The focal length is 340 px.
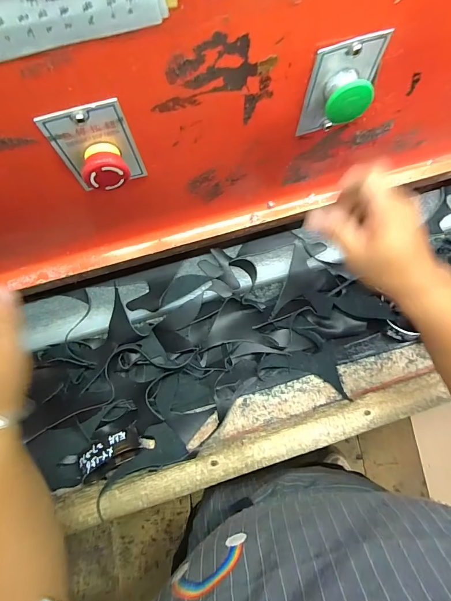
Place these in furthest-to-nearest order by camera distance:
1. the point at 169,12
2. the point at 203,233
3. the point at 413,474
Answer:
1. the point at 413,474
2. the point at 203,233
3. the point at 169,12

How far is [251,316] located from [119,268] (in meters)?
0.20

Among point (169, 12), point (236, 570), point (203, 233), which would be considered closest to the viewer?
point (169, 12)

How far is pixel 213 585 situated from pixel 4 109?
0.35 metres

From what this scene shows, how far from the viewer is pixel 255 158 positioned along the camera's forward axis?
1.199ft

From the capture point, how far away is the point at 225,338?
488mm

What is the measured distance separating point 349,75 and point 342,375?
35.6cm

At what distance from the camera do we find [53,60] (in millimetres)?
212

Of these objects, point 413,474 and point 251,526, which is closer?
point 251,526

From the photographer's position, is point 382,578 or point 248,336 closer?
point 382,578

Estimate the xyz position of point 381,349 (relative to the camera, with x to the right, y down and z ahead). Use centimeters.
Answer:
(22.0, 6.9, 48.6)

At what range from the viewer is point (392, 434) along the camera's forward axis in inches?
50.35

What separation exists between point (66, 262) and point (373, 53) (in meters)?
0.40

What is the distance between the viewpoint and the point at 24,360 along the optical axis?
12.40 inches

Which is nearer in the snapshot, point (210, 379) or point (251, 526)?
point (251, 526)

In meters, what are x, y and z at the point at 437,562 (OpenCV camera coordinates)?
(0.130, 0.161, 0.211)

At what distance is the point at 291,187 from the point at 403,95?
168 mm

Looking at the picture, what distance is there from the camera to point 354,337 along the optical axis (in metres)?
0.49

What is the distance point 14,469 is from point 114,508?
0.15 meters

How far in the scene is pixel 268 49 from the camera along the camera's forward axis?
24.4 cm

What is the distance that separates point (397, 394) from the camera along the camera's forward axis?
1.448 feet

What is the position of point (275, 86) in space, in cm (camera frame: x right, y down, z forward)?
(4.0, -17.3, 27.8)

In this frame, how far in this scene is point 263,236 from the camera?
51.7cm
